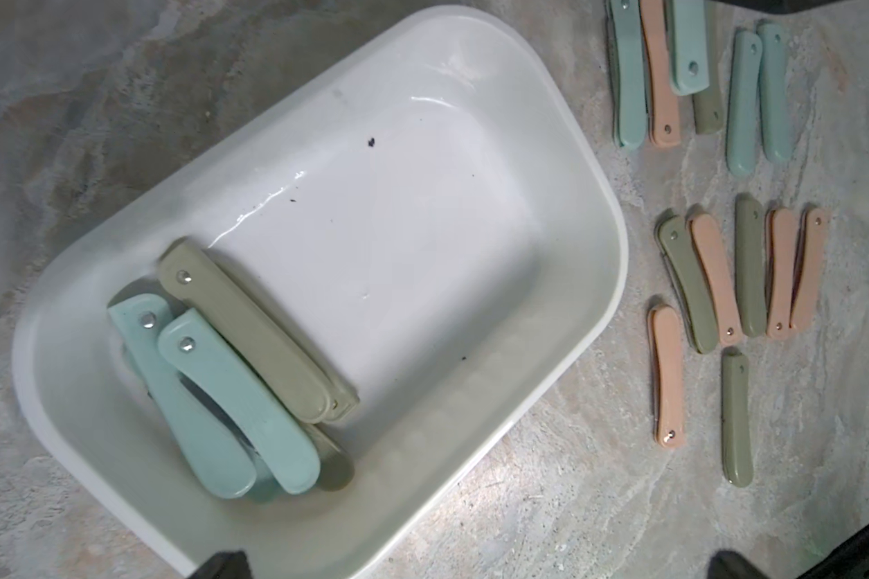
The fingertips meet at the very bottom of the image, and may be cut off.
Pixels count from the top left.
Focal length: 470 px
1. where's the storage box near x=428, y=208 from the tool tip, lateral vertical and depth
Reply in plain English.
1.0 in left, 0.6 in up and 7.8 in forward in the gripper frame.
2. Left of the end effector or right of it, where's the boxed knives near x=254, y=332? Tell me briefly.
The boxed knives near x=254, y=332? left.
3. From the fingertips, how far forward (along the gripper axis) is the boxed knives near x=254, y=332? Tell me briefly.
5.1 in along the approach axis.
